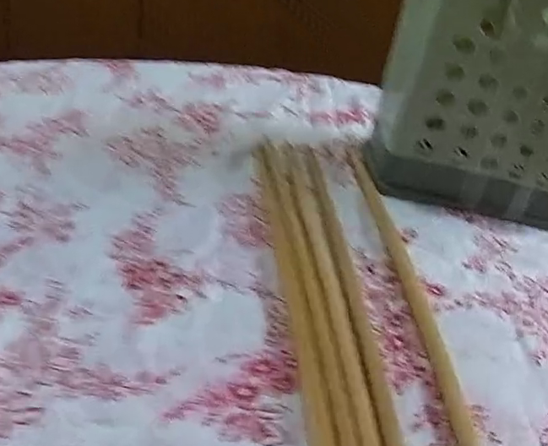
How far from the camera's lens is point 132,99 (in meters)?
0.308

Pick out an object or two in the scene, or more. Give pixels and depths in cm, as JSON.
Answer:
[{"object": "pale green perforated utensil holder", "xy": [512, 89], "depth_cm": 22.4}]

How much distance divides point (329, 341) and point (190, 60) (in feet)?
4.290

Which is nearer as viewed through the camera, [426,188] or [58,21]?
[426,188]

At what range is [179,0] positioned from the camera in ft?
4.124

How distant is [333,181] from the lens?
0.264 m

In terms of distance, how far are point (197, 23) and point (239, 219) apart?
1214 mm

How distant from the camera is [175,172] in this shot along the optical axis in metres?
0.248

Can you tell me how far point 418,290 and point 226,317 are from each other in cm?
7.8

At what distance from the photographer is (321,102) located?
34.2 cm

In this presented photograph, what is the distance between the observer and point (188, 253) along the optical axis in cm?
20.2

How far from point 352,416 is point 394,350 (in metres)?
0.038

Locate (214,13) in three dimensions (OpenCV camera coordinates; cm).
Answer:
(-14.3, -55.8, 128.9)

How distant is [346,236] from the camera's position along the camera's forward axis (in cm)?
22.9

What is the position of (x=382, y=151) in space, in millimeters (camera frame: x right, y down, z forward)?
(55, -38, 260)

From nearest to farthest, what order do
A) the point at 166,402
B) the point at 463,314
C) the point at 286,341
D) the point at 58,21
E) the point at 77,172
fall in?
the point at 166,402
the point at 286,341
the point at 463,314
the point at 77,172
the point at 58,21

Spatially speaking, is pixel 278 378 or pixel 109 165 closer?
pixel 278 378

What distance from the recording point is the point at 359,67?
4.586ft
